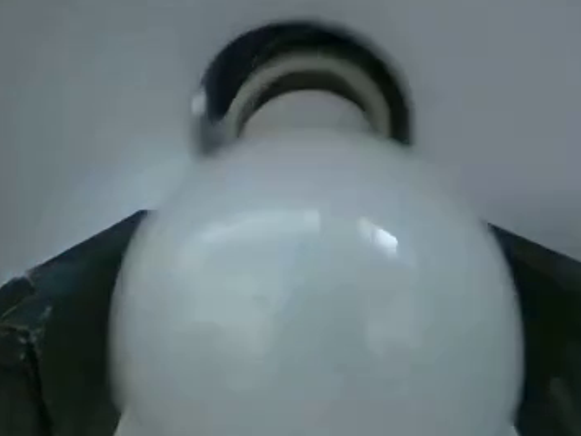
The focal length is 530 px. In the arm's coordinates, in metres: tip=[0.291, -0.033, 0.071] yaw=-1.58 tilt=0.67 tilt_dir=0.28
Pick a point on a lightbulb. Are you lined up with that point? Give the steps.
Lightbulb: pixel (310, 292)
Going straight down, the gripper lands at: (314, 241)
Error right in the picture ~ 0.004 m
Error up in the picture ~ -0.011 m
Picture right, in the arm's axes = (cos(yaw), sin(yaw)) = (cos(-1.58), sin(-1.58)) = (-0.009, -1.000)
Picture up, in the arm's axes = (-sin(yaw), cos(yaw)) = (1.000, -0.009)
Move = error right * picture right + error up * picture up = 0.004 * (-0.009, -1.000) + (-0.011) * (1.000, -0.009) = (-0.011, -0.004) m
Target = tip + move = (0.291, -0.033) + (-0.011, -0.004) = (0.280, -0.037) m
Length of the move = sqrt((-0.011)**2 + (-0.004)**2) = 0.012 m
Lined up (within 0.02 m)? 0.012 < 0.02, so yes
